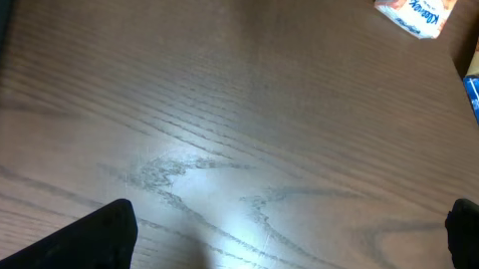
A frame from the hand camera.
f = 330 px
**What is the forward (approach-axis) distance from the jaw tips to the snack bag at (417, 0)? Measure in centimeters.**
18.6 centimeters.

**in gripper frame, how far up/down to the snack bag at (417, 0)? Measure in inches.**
Up by 1.3 inches.

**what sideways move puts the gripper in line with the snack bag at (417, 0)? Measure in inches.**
Right by 3.9 inches.

